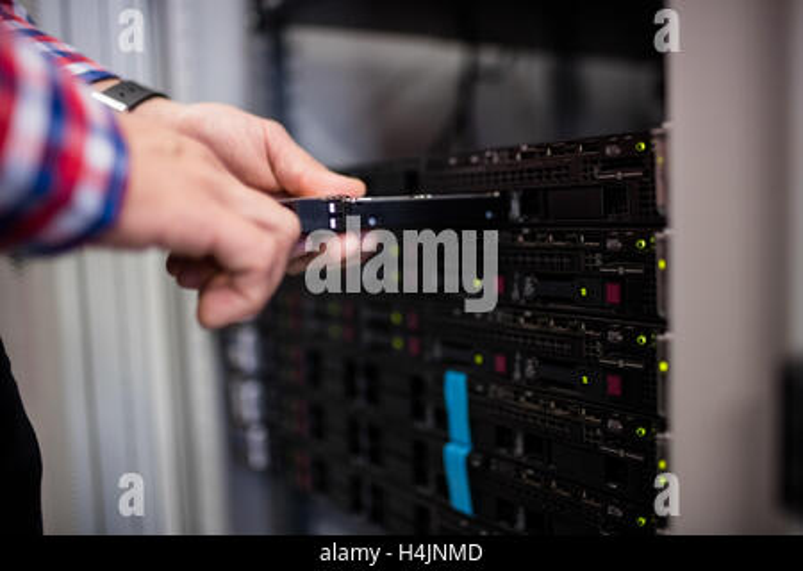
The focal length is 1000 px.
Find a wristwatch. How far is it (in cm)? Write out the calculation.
Position in the image: (125, 95)
Opposite edges: (93, 97), (163, 93)
Apparent size = sqrt((163 - 93)**2 + (97 - 93)**2) = 70 px
Actual size ~ 4.1 cm
Distance = focal length * actual size / apparent size = 1000 * 4.1 / 70 = 58.6 cm
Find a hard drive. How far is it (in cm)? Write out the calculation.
Position in the image: (400, 211)
Opposite edges: (286, 206), (505, 209)
Apparent size = sqrt((505 - 286)**2 + (209 - 206)**2) = 219 px
Actual size ~ 12.0 cm
Distance = focal length * actual size / apparent size = 1000 * 12.0 / 219 = 54.8 cm
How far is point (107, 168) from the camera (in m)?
0.411
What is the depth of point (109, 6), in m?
0.689
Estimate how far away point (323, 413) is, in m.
0.825
